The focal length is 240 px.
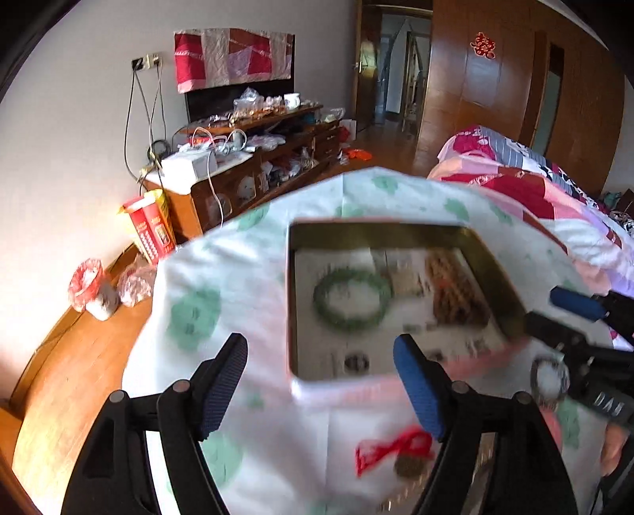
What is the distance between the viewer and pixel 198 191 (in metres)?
0.855

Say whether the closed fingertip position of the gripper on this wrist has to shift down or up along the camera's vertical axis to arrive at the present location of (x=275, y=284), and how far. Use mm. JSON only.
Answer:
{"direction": "up", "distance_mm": 25}

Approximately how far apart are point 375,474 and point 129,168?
1.375 m

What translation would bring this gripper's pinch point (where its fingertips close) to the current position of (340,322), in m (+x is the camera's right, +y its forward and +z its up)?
(0.017, 0.064, -0.005)

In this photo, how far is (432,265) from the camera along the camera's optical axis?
0.797 feet

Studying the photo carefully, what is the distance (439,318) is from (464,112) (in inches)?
115.39

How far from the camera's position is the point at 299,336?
183mm

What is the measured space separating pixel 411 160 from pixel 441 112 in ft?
2.591

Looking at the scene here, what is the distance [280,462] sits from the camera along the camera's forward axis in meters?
0.114

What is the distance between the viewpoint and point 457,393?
66 mm

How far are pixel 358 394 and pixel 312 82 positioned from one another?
2.339 meters

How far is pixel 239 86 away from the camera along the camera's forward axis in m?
1.038

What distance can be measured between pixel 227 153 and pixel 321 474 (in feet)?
3.881

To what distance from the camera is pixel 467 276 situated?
9.12 inches

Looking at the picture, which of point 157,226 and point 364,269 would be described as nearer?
point 364,269

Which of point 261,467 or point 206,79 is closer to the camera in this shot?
point 261,467

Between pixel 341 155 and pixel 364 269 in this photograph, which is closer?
pixel 364 269

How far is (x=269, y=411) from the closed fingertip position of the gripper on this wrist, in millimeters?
66

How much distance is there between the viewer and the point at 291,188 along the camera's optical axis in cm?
147.6

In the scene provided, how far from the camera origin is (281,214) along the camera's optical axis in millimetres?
287

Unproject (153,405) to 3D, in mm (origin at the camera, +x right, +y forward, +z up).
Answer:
(-58, 61, -47)

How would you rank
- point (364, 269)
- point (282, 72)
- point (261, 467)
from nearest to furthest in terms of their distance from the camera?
point (261, 467) → point (364, 269) → point (282, 72)

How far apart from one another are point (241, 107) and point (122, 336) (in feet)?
4.155

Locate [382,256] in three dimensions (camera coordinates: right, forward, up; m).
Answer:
(0.066, 0.250, 0.018)

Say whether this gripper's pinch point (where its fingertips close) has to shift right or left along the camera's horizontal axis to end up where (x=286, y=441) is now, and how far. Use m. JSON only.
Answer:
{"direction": "left", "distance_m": 0.021}

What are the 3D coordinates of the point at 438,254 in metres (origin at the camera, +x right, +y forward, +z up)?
(0.134, 0.253, 0.022)

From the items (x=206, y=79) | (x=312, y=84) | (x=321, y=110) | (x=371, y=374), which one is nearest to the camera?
(x=371, y=374)
